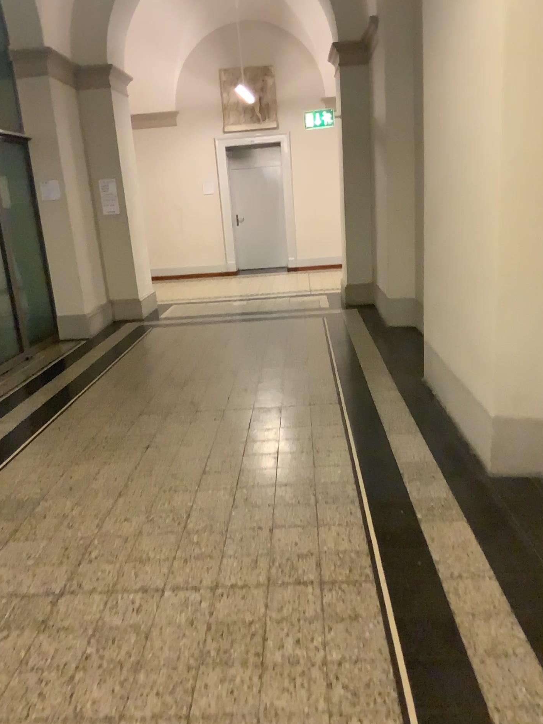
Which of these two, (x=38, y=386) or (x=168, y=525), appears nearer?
(x=168, y=525)

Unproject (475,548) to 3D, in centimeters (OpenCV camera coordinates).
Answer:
(81, 75, 246)

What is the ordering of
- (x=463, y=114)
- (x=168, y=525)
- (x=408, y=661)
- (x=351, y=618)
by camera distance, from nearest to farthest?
(x=408, y=661) → (x=351, y=618) → (x=168, y=525) → (x=463, y=114)

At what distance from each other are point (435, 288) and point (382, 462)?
1422 mm

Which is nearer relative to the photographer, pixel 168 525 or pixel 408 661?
pixel 408 661

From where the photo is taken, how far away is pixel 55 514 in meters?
3.00

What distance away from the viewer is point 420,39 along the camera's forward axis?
418 cm

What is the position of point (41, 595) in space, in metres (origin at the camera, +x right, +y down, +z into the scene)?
(-0.89, 0.90, 2.38)

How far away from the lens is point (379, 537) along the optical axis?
8.55 ft

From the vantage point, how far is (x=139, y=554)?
8.54ft

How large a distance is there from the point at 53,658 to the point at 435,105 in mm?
3560

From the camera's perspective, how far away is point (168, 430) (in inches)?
157

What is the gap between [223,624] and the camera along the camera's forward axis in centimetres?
214

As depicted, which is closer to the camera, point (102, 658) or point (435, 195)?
point (102, 658)

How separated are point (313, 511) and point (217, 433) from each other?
119 cm

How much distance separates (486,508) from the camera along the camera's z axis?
276 centimetres

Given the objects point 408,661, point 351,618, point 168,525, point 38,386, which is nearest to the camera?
point 408,661

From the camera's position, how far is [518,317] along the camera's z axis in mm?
2755

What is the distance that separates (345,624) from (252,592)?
0.38 metres

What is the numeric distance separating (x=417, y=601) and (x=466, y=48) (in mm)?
2546

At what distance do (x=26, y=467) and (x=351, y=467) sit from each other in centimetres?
187

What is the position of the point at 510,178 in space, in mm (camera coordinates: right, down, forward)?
(1031, -793, 2653)

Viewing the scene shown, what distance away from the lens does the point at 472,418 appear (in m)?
3.40
